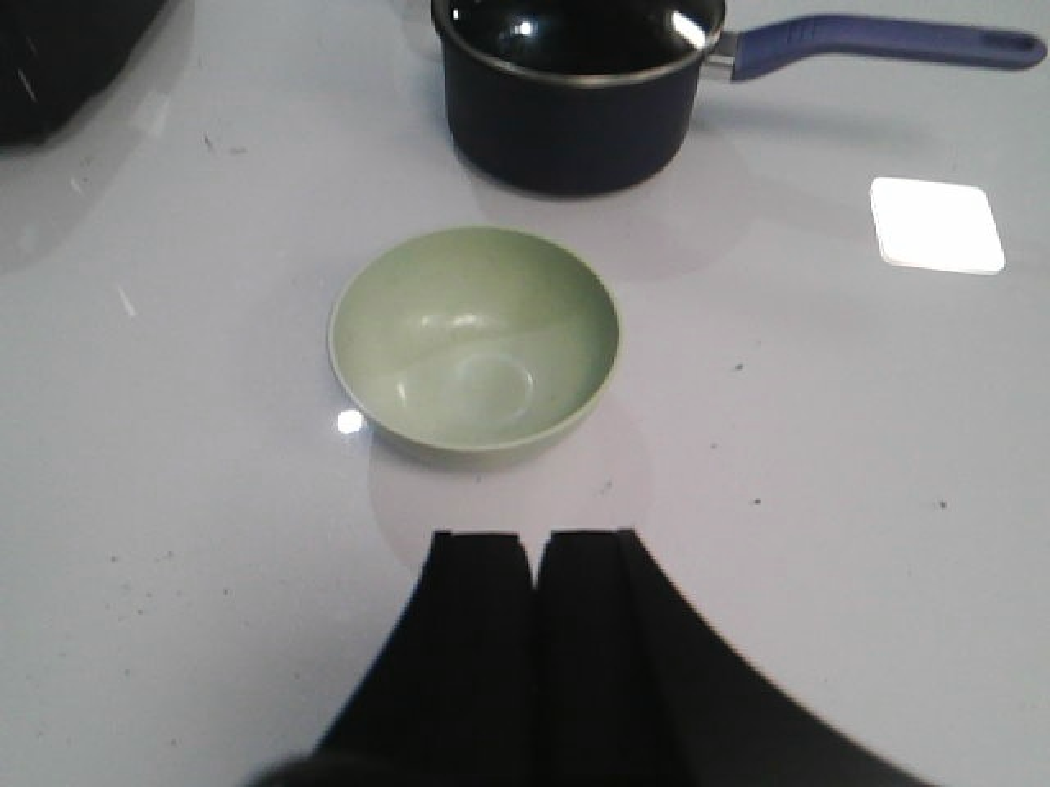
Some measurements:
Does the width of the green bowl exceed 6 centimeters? yes
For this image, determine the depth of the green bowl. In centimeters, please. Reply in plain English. I'd estimate 44.6 centimeters.
